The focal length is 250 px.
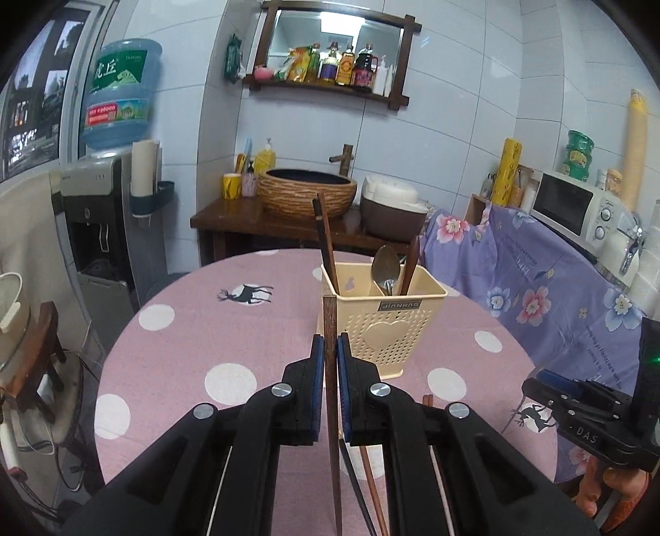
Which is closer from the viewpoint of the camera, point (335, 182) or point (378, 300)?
point (378, 300)

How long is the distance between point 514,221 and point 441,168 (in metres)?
0.48

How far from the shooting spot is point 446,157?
112.5cm

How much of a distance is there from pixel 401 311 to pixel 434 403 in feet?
0.56

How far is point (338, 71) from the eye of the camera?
84.3cm

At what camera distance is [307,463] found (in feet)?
0.73

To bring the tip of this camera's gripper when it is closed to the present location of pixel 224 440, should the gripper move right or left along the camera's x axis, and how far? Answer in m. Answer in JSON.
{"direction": "left", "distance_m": 0.033}

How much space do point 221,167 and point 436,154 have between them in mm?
1051

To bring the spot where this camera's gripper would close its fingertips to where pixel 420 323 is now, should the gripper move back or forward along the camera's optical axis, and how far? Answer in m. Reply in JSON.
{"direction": "forward", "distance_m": 0.162}

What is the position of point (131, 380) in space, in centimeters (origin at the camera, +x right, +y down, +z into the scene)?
(-27.6, 14.4, 24.6)

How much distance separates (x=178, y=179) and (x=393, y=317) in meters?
0.89

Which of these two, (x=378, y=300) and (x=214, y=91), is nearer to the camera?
(x=378, y=300)

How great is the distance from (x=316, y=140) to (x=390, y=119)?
379mm

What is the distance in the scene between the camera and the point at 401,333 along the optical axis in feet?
0.96

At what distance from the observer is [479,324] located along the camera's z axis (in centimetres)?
49.9

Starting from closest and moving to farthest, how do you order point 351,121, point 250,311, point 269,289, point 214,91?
point 250,311 < point 269,289 < point 214,91 < point 351,121

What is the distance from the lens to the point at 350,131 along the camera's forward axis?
1.06 metres

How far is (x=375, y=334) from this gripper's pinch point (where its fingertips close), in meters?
0.16

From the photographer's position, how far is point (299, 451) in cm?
23.4

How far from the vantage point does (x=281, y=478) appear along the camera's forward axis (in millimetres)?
201

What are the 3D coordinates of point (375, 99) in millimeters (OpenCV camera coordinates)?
(206, -809, 936)

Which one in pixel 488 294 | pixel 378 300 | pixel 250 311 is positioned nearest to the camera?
pixel 378 300

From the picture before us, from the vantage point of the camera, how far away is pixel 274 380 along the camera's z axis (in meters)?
0.32

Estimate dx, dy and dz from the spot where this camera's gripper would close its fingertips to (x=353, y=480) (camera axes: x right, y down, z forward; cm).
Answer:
(2.5, 18.4, 7.5)

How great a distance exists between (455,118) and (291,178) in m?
0.91

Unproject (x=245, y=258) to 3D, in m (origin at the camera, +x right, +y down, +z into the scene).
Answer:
(-0.207, -0.044, 0.587)

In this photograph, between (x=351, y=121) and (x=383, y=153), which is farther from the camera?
(x=383, y=153)
